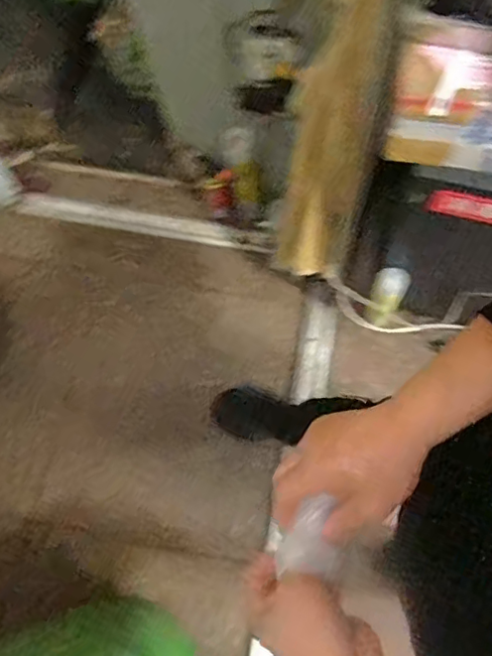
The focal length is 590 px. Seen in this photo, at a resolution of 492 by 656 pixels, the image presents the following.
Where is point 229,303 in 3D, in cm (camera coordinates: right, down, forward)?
(-4.0, -7.1, 155.4)

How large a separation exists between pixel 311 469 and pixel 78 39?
142.8 centimetres

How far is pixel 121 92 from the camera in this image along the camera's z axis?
5.145ft

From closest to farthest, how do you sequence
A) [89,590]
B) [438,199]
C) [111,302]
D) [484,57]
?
[484,57]
[438,199]
[89,590]
[111,302]

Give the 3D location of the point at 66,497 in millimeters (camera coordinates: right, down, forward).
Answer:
(-410, 385, 1436)

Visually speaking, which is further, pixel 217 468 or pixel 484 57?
pixel 217 468

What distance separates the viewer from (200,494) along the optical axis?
1.413 m

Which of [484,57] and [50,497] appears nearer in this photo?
[484,57]

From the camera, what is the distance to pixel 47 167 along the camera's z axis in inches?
66.26

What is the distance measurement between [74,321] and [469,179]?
1.035m

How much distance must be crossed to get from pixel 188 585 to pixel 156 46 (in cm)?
114.1

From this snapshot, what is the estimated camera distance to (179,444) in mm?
1450

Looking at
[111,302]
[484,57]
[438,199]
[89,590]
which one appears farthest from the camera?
[111,302]

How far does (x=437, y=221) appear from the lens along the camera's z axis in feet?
3.329

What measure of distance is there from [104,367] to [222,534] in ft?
1.605

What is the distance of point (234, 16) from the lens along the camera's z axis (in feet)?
3.237

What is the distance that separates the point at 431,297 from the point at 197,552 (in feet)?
2.527

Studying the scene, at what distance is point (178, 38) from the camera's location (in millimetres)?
1095

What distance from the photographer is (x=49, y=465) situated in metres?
1.455

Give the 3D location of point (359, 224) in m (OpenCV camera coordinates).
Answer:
(0.219, -0.200, 1.095)

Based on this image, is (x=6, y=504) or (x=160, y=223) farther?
(x=160, y=223)

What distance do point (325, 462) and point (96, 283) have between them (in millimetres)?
1228

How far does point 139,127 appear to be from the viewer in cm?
161.4
